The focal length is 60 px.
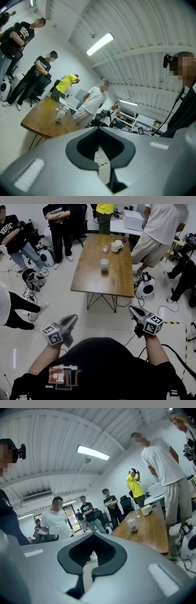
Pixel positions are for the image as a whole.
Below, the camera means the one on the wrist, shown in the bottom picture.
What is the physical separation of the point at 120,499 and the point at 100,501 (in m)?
1.357

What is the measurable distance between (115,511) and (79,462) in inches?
79.52

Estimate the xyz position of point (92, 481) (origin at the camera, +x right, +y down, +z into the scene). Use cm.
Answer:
(-33.8, -155.8, 343.3)

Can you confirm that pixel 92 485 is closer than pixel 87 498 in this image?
Yes

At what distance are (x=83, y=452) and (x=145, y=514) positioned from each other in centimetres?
174.7

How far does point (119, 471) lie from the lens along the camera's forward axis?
212.5 cm

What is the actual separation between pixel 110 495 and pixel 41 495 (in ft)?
10.530

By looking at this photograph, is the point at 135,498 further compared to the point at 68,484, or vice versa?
the point at 68,484

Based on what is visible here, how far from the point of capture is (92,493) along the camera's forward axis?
3756 mm

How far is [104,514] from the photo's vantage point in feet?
11.302

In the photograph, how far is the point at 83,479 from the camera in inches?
111.38

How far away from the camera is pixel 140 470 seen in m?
1.598

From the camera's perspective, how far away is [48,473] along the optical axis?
4.316 ft

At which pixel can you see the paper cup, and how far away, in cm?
[132,524], 50.5 cm

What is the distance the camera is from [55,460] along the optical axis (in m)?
1.113

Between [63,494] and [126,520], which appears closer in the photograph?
[126,520]

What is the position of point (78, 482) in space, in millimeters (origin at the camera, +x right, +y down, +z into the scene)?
(-1066, -1268, 2892)

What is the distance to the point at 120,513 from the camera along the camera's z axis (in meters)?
1.603
